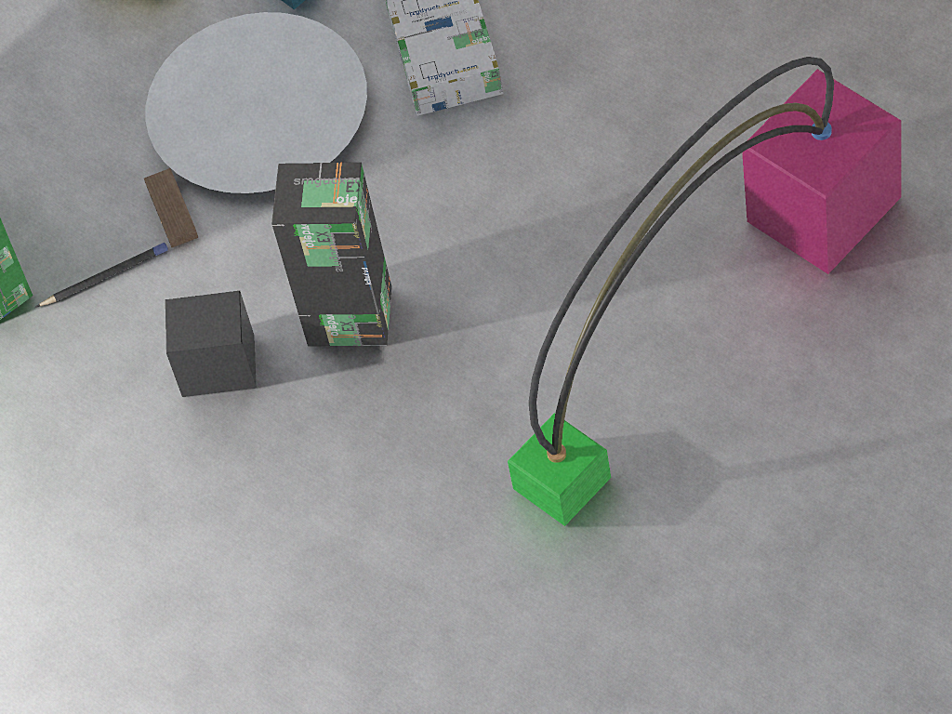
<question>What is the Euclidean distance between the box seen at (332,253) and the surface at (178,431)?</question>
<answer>0.24 m</answer>
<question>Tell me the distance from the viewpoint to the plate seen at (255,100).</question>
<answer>3.05 m</answer>
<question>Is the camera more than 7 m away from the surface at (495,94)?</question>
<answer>no</answer>
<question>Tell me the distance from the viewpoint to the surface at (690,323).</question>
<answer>2.87 m</answer>
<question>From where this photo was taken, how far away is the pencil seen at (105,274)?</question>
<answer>2.96 m</answer>
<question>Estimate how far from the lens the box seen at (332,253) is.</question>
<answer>2.76 m</answer>
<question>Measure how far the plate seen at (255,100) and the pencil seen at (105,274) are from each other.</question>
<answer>0.23 m</answer>
